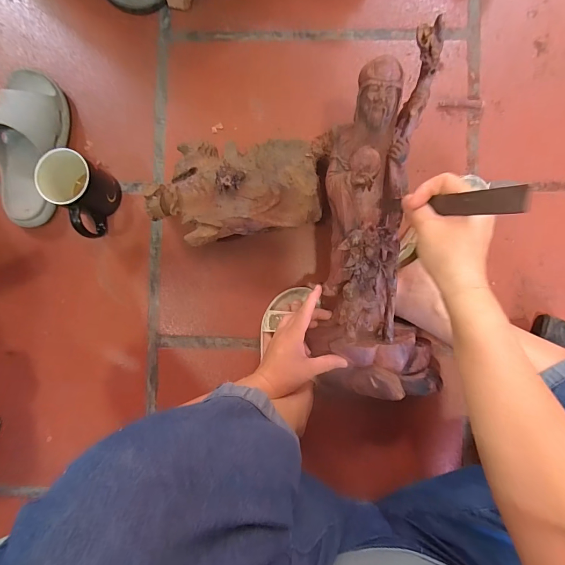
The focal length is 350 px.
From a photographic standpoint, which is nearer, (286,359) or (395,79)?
(395,79)

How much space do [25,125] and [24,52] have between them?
170 mm

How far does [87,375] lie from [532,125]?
83.3cm

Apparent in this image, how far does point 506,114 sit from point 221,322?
56.8 centimetres

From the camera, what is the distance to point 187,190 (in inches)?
20.00

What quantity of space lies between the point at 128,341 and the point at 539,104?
766mm

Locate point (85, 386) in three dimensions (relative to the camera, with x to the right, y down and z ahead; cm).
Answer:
(-33.4, 17.7, 59.1)

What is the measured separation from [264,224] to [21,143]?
42.4 cm

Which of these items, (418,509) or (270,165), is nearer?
(418,509)

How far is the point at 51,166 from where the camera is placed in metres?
0.51

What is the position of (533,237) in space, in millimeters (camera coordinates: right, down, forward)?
(399, -72, 556)

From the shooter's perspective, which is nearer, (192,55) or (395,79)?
(395,79)

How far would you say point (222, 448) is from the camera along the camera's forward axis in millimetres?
200

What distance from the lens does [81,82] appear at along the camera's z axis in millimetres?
599

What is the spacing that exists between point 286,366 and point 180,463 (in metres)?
0.28

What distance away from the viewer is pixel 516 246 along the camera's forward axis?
21.92 inches

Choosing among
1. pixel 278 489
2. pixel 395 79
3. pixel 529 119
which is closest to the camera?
pixel 278 489

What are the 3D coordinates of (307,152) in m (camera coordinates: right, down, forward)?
(0.034, -0.180, 0.484)

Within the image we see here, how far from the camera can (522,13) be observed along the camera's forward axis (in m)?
0.56

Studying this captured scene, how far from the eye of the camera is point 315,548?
0.835 ft

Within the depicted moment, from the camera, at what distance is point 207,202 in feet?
1.63

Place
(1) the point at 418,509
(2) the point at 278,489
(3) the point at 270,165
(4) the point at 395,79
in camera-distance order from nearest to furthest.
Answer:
(2) the point at 278,489, (4) the point at 395,79, (1) the point at 418,509, (3) the point at 270,165

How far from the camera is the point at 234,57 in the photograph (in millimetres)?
586
